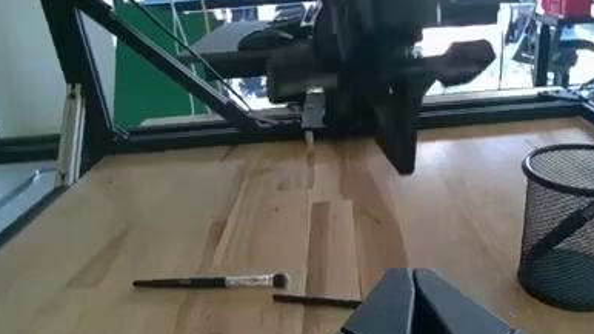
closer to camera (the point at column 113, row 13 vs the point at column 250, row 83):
point at column 113, row 13
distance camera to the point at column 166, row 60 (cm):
73.9
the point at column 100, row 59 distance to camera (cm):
76.3
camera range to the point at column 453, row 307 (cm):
8.0
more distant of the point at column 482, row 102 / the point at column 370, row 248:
point at column 482, row 102
